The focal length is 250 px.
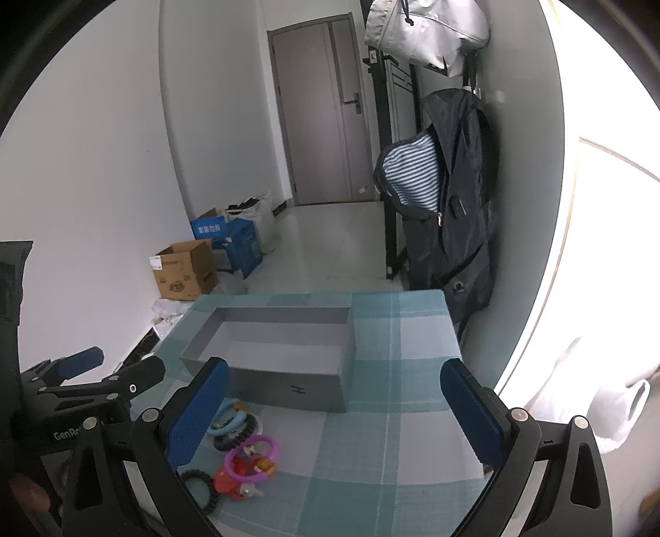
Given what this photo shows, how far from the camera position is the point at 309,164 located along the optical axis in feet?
7.48

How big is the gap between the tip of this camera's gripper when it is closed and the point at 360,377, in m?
0.15

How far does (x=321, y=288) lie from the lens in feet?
3.91

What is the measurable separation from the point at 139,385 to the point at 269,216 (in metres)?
1.59

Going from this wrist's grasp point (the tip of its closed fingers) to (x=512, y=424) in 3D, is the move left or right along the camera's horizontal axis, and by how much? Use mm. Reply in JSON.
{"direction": "right", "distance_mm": 54}

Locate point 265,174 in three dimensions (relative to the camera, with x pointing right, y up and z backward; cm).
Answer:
(-63.8, 98.6, -202.5)

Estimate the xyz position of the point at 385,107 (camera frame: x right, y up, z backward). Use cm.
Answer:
(17.6, 65.6, -75.6)

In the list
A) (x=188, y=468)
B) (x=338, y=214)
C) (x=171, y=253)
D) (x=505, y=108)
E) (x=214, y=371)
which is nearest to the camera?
(x=214, y=371)

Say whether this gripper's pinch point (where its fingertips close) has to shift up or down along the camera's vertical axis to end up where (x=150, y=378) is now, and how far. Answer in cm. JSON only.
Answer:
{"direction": "down", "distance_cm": 2.2}

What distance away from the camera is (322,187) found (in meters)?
2.39

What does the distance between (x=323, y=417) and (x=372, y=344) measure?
0.11 m

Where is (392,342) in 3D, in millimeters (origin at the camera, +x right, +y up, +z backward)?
(68, -69, -303)

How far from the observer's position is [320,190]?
241.1 cm

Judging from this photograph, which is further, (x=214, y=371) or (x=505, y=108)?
(x=505, y=108)

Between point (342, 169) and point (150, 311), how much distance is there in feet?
6.62

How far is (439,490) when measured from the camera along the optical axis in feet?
0.47

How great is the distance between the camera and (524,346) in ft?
0.99

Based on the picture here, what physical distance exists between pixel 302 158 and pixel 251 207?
117.5cm

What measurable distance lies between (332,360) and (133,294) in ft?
3.46

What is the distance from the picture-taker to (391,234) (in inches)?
40.95

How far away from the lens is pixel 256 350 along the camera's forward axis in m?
0.32

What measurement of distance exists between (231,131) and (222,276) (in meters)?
1.14

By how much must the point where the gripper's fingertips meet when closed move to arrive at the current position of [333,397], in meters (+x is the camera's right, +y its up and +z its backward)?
(-0.005, -0.064, -0.086)

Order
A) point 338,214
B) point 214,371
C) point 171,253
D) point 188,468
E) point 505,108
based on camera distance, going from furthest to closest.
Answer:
point 338,214, point 171,253, point 505,108, point 188,468, point 214,371

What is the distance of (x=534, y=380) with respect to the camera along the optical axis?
34.5 centimetres

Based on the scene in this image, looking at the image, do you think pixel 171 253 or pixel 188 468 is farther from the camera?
pixel 171 253

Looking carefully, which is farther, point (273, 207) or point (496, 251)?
point (273, 207)
